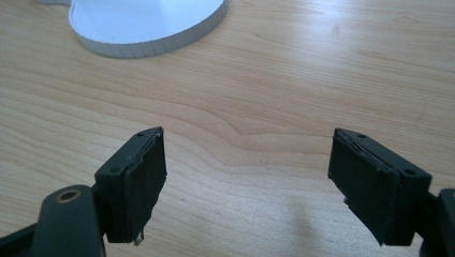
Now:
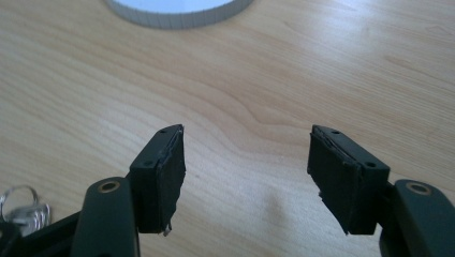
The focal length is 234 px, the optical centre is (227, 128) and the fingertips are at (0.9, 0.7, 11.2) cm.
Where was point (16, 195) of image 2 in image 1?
out of view
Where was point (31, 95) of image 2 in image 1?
[8, 141]
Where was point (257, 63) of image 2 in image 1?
[232, 77]
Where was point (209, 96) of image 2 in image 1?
[188, 116]
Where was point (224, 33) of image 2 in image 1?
[198, 53]
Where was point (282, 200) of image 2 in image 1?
[275, 212]
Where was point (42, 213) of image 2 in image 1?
out of view
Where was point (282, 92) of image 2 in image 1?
[261, 101]
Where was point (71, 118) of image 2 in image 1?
[49, 158]
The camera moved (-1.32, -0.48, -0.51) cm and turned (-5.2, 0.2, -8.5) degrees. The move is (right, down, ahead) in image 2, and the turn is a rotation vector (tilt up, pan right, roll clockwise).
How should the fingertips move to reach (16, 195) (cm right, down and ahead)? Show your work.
Same point in image 1: out of view, so can't triangulate
Depth ≈ 13.8 cm
Right of the camera = (x - centre x) × depth / focal length = (16 - 227) × 13.8 / 234 = -12.4 cm
Down from the camera = (y - centre y) × depth / focal length = (195 - 128) × 13.8 / 234 = 4.0 cm
Offset = (right, down, depth) - fingertips = (-12.4, 4.0, 13.8) - (0.9, 0.7, 11.2) = (-13.3, 3.3, 2.6) cm
Between the fingers? no
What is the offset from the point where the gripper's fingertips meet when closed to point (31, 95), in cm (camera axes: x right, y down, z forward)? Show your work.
Same point in image 1: (8, 141)
Lens distortion: small
Without the rotation = (8, 141) rotated by (5.2, -0.2, 8.5) degrees = (7, 87)
Parallax in x = 7 - 31 = -24 px
Pixels from centre = 7 - 227 = -220 px
Depth = (focal length × move right - pixels from centre × move ahead) / parallax = (234 × (-1.32) - (-220) × (-0.51)) / (-24) = (-308.88 - 112.2) / (-24) = -421.08 / (-24) = 17.5 cm
Right of the camera = (x - centre x) × depth / focal length = (31 - 227) × 17.5 / 234 = -14.7 cm
Down from the camera = (y - centre y) × depth / focal length = (95 - 128) × 17.5 / 234 = -2.5 cm
Offset = (right, down, depth) - fingertips = (-14.7, -2.5, 17.5) - (0.9, 0.7, 11.2) = (-15.6, -3.2, 6.3) cm
Between the fingers? no
